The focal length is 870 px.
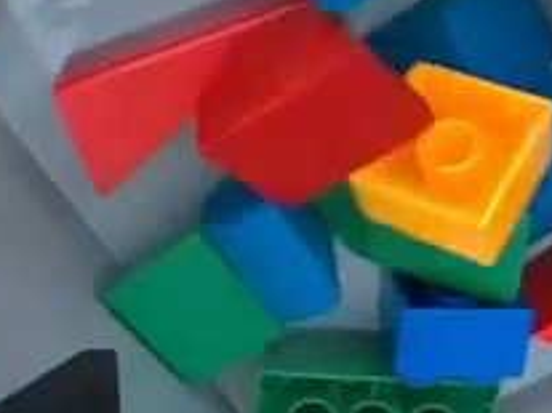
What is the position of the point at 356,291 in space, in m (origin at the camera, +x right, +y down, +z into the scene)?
(0.021, 0.023, 0.229)

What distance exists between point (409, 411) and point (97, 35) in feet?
0.399

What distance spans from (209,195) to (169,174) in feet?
0.038

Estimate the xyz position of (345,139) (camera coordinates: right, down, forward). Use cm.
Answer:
(1.4, -1.3, 17.5)

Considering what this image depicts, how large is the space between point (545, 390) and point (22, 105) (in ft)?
0.540

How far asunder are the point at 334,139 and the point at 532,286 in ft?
0.250

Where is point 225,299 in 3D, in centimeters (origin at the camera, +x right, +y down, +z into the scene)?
(-1.2, 2.2, 20.6)

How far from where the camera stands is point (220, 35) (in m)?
0.179

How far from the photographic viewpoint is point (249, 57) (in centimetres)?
17.7

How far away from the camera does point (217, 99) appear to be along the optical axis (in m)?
0.179

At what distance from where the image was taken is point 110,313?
211mm

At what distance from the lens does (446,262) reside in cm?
19.7

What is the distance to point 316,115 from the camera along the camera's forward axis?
6.78 inches

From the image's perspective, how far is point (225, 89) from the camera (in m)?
0.179

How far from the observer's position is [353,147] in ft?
0.580

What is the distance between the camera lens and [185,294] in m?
0.205

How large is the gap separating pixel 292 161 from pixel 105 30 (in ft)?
0.204

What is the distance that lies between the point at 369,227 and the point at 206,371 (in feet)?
0.192
